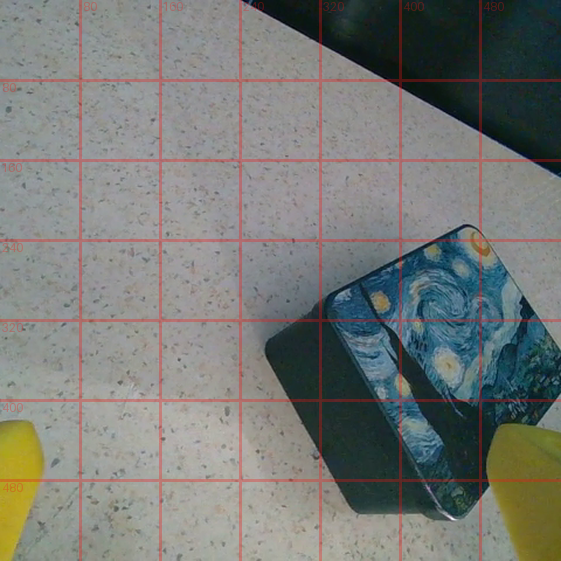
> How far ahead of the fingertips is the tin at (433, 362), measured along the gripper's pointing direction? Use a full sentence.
The gripper's remaining advance to be level with the tin at (433, 362) is 14.0 cm.
